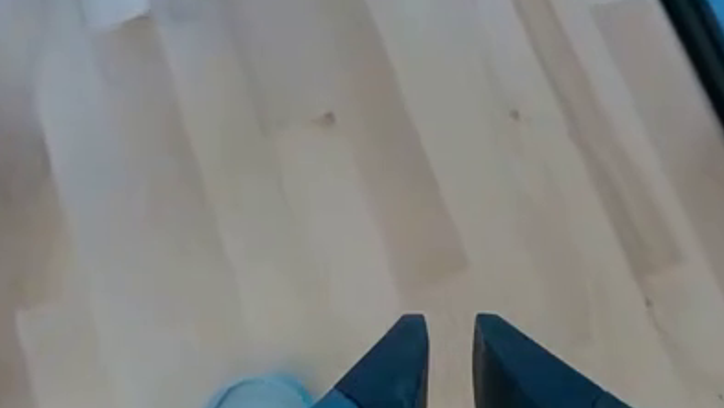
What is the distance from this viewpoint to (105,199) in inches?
15.69

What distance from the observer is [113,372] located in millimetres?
371

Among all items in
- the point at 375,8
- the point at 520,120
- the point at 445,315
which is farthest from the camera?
the point at 375,8

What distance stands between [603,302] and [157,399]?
28.2 centimetres

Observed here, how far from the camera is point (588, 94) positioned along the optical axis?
15.39 inches

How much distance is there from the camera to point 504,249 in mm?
371

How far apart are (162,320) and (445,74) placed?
0.798ft

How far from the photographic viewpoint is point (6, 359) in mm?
378

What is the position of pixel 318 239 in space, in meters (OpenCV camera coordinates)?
(-0.027, 0.023, 0.381)

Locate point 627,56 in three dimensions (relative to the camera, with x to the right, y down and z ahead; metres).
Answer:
(0.179, -0.099, 0.396)

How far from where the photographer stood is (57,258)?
39.1 cm

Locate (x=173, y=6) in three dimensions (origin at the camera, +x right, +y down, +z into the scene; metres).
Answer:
(-0.131, -0.137, 0.429)

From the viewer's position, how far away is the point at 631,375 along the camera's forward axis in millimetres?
347

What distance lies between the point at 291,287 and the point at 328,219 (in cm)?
4.9

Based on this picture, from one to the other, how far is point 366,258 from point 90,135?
0.204m

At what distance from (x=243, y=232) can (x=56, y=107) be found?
0.159 metres

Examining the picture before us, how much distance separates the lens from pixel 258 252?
38.2 cm

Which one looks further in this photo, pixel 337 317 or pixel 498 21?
pixel 498 21

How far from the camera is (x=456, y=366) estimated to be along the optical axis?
0.356 meters

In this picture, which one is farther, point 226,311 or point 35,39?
point 35,39

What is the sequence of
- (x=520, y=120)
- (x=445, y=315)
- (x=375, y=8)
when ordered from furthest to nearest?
(x=375, y=8) → (x=520, y=120) → (x=445, y=315)

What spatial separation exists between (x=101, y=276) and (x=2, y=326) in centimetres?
7.0

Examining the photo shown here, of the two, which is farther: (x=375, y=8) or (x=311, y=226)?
(x=375, y=8)
